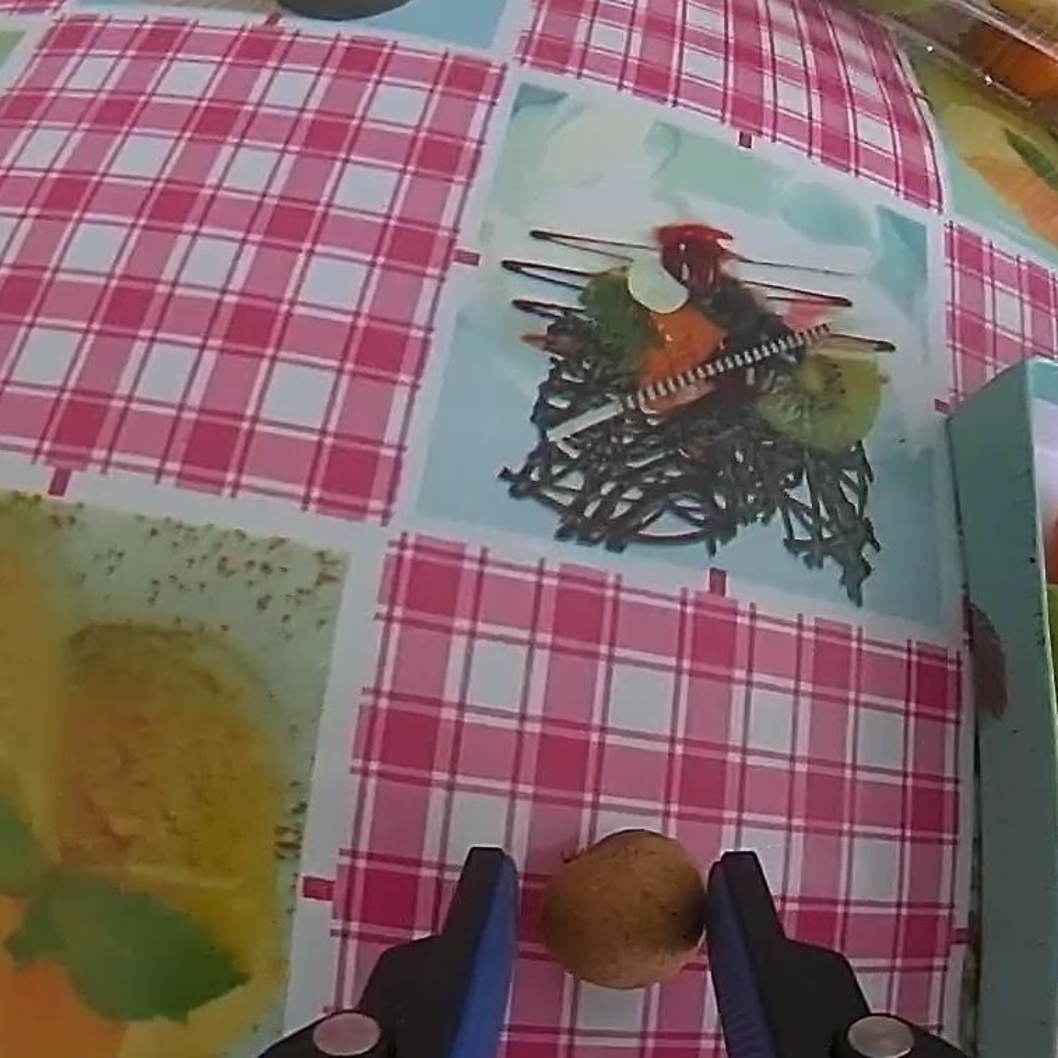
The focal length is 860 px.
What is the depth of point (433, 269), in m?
0.157
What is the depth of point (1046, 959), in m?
0.135
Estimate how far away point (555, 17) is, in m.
0.180
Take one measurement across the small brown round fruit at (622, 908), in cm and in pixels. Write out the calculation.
Actual span ≈ 2.4 cm
Opposite edges: (622, 830), (622, 990)
Apparent span = 990 - 830 = 160 px
